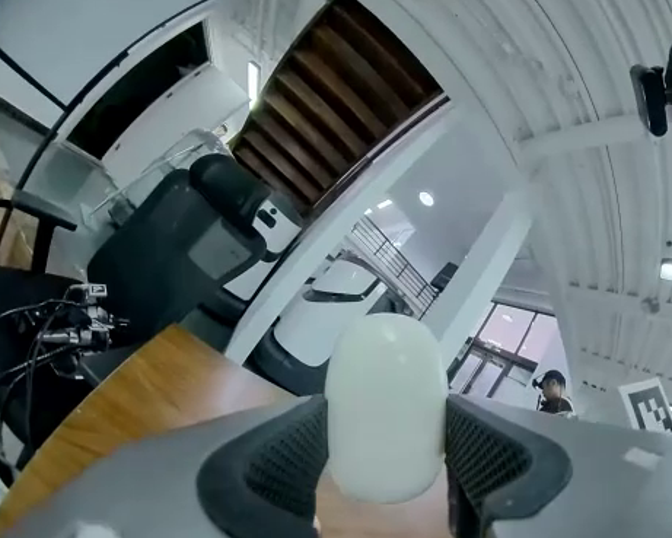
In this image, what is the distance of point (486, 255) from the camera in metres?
1.253

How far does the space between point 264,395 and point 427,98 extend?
85.86 inches

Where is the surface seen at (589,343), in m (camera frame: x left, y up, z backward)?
(-3.959, -1.119, -1.924)

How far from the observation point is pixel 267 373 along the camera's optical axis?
4.334ft

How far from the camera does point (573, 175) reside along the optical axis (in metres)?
1.045

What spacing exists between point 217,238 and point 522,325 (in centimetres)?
796.0

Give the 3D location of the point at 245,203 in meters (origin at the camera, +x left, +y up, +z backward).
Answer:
(0.298, 0.214, -0.718)

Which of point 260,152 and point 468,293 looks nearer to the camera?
point 468,293

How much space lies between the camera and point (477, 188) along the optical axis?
423.2 centimetres

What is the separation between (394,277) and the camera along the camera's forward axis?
7482 mm

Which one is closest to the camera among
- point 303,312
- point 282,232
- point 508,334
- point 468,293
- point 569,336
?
point 468,293

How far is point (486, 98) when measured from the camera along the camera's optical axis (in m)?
1.090

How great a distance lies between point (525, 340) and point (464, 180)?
202.55 inches

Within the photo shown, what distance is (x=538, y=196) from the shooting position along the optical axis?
1.341 meters

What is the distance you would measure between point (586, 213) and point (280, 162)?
312.5cm

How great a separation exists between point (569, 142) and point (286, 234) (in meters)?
2.208

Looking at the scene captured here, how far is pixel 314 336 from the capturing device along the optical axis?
4.545ft

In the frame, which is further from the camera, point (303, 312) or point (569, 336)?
point (569, 336)

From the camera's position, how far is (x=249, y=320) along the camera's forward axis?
1102 mm

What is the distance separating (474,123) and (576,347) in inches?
156.41

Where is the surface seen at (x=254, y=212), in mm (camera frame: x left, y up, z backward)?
(261, 181, -703)

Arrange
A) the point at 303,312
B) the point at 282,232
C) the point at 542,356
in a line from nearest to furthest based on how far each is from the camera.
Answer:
1. the point at 303,312
2. the point at 282,232
3. the point at 542,356

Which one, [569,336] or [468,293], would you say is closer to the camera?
[468,293]
